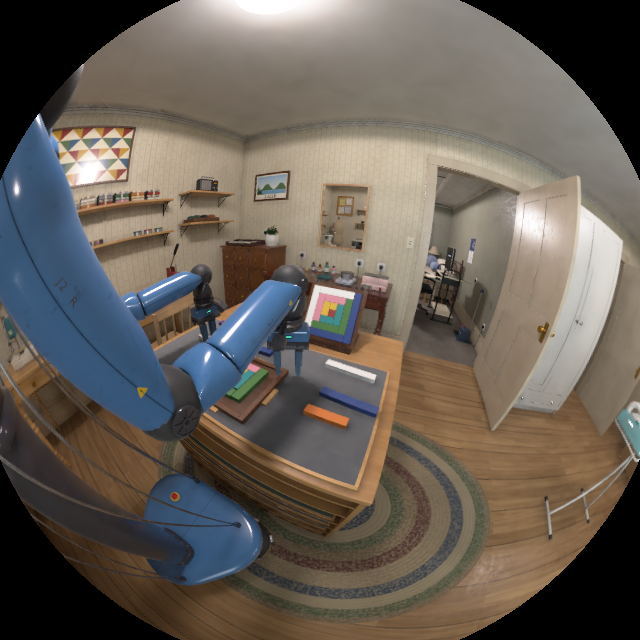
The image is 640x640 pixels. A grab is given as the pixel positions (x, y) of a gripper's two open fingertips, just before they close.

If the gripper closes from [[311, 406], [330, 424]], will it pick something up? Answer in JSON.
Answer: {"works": false, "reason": "finger_hits_object"}

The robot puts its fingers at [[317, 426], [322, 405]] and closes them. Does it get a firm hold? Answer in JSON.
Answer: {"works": true}

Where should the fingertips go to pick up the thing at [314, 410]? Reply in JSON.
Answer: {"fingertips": [[315, 426], [335, 411]]}

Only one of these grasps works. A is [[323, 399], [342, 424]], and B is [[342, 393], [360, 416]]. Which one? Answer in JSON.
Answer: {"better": "B", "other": "misses"}

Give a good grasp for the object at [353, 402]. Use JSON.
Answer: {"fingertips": [[352, 416], [363, 397]]}

